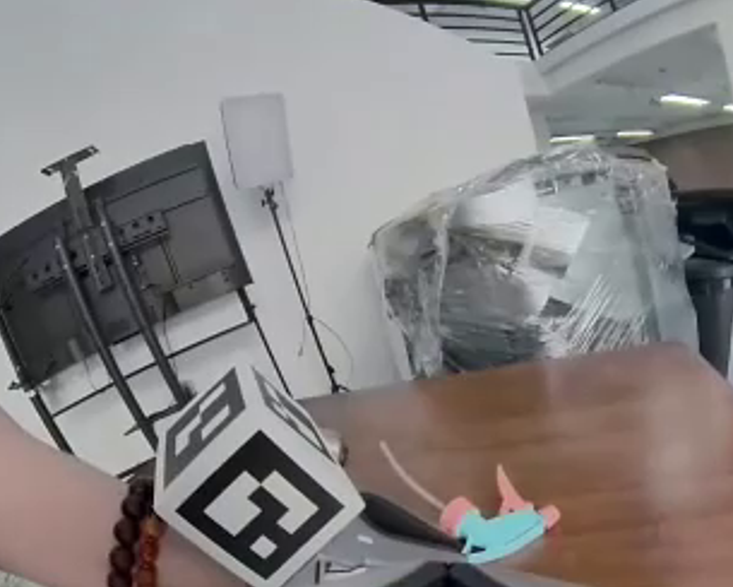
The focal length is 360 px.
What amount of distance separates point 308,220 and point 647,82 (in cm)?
459.5

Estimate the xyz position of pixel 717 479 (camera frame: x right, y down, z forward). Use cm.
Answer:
(27.2, 13.4, 17.3)

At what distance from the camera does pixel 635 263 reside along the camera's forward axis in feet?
2.034

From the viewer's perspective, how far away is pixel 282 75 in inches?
72.02

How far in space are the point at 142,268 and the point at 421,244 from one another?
1.317m

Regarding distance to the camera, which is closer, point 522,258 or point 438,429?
point 438,429

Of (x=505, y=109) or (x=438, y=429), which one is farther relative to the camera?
(x=505, y=109)

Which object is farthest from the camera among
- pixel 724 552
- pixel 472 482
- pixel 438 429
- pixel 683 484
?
pixel 438 429

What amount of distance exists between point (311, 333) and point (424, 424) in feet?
4.696

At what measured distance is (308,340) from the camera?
1.830 meters

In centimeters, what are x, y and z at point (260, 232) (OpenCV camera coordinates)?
(-49.3, -29.1, 175.6)

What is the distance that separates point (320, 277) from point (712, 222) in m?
1.675

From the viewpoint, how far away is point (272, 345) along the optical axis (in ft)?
5.814

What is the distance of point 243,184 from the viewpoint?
1.594 meters

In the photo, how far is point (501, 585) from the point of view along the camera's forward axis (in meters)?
0.068

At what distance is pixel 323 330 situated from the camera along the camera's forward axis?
1.853 metres

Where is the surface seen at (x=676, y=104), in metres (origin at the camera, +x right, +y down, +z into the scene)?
(3.775, -2.747, 3.587)

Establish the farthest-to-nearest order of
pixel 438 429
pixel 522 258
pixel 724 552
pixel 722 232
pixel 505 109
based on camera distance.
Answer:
pixel 505 109
pixel 722 232
pixel 522 258
pixel 438 429
pixel 724 552

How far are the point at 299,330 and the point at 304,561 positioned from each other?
1.712m

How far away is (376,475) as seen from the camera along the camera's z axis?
0.367m

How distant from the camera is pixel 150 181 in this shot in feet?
5.090

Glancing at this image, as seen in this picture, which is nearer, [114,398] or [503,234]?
[503,234]

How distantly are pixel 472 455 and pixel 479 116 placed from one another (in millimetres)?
2378
